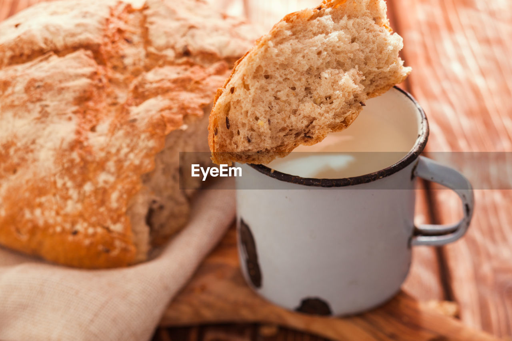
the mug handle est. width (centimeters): 3
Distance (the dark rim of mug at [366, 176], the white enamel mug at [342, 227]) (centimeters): 3
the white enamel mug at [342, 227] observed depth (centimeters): 34
